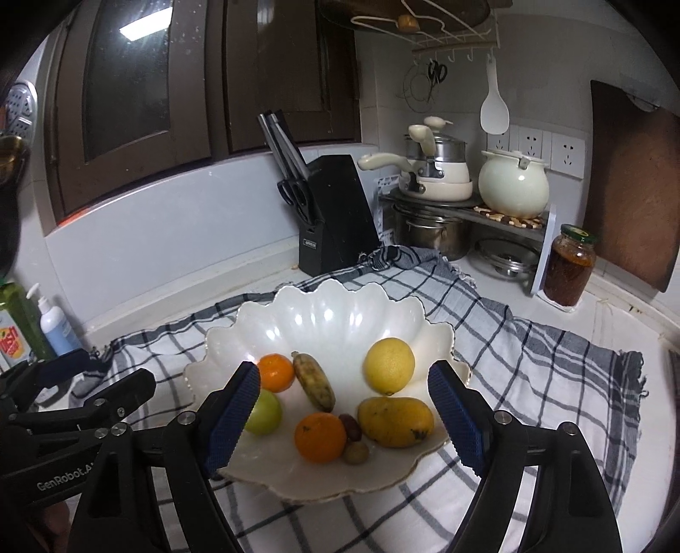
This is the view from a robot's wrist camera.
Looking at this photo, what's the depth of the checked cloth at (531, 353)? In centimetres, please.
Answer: Looks like 29.4 centimetres.
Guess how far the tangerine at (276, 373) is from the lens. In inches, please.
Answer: It's about 10.6 inches away.
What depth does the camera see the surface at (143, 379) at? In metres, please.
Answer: Somewhere near 0.113 metres.
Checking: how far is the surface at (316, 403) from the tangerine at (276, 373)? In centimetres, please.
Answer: That's roughly 5.5 centimetres.
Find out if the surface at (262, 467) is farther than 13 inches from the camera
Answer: no
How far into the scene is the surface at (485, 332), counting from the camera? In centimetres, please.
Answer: I'd estimate 34.3 centimetres.
